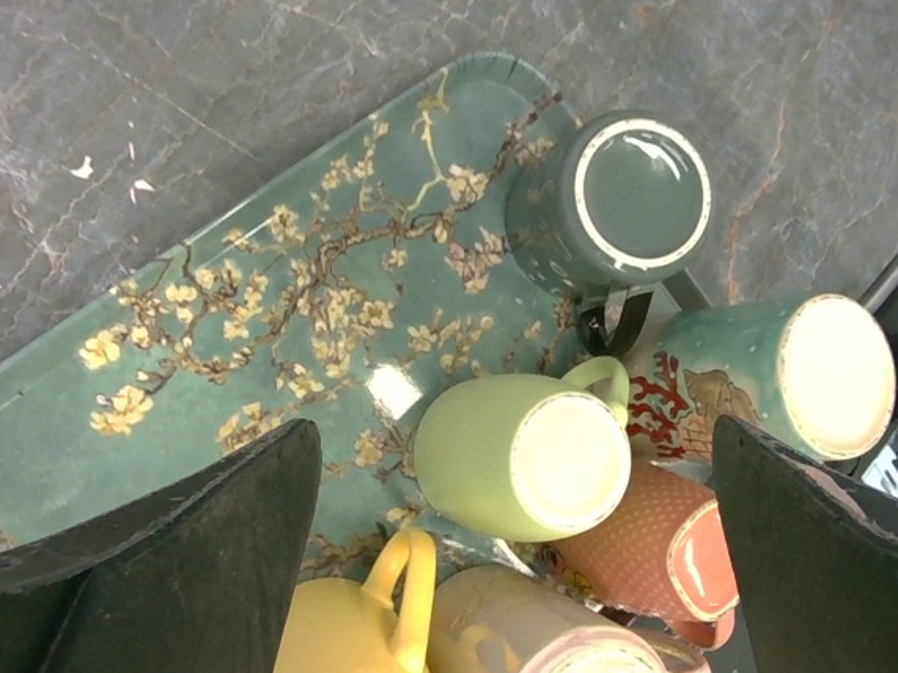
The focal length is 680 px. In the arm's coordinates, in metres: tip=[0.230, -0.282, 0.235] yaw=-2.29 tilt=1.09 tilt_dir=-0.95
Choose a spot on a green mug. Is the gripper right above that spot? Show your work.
Green mug: pixel (522, 453)
Going straight down, the gripper lands at: (350, 446)
Offset right in the image ≈ 0.051 m
Offset up in the image ≈ -0.004 m
Image right, in the arm's axes = (cos(yaw), sin(yaw)) = (cos(-2.29), sin(-2.29)) = (-0.659, -0.752)
Image up, in the arm's axes = (-sin(yaw), cos(yaw)) = (0.752, -0.659)
Move = offset right × image right + offset up × image up = 0.051 × (-0.659, -0.752) + (-0.004) × (0.752, -0.659) = (-0.037, -0.036) m
New position = tip + move = (0.230, -0.282) + (-0.037, -0.036) = (0.193, -0.318) m
Distance to move = √((-0.037)² + (-0.036)²) = 0.052 m
Lined up (within 0.02 m)? 0.052 ≥ 0.02, so no
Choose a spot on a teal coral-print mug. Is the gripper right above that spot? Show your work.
Teal coral-print mug: pixel (782, 364)
Going straight down, the gripper lands at: (350, 446)
Offset right in the image ≈ 0.157 m
Offset up in the image ≈ 0.032 m
Image right, in the arm's axes = (cos(yaw), sin(yaw)) = (cos(-2.29), sin(-2.29)) = (-0.659, -0.752)
Image up, in the arm's axes = (-sin(yaw), cos(yaw)) = (0.752, -0.659)
Move = offset right × image right + offset up × image up = 0.157 × (-0.659, -0.752) + 0.032 × (0.752, -0.659) = (-0.079, -0.139) m
New position = tip + move = (0.230, -0.282) + (-0.079, -0.139) = (0.151, -0.421) m
Distance to move = √((-0.079)² + (-0.139)²) = 0.160 m
Lined up (within 0.02 m)? 0.160 ≥ 0.02, so no
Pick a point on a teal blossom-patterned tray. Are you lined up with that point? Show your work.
Teal blossom-patterned tray: pixel (346, 297)
Going straight down, the gripper lands at: (350, 446)
Offset right in the image ≈ -0.005 m
Offset up in the image ≈ 0.077 m
Image right, in the arm's axes = (cos(yaw), sin(yaw)) = (cos(-2.29), sin(-2.29)) = (-0.659, -0.752)
Image up, in the arm's axes = (-sin(yaw), cos(yaw)) = (0.752, -0.659)
Move = offset right × image right + offset up × image up = -0.005 × (-0.659, -0.752) + 0.077 × (0.752, -0.659) = (0.061, -0.047) m
New position = tip + move = (0.230, -0.282) + (0.061, -0.047) = (0.291, -0.329) m
Distance to move = √(0.061² + (-0.047)²) = 0.077 m
Lined up (within 0.02 m)? 0.077 ≥ 0.02, so no
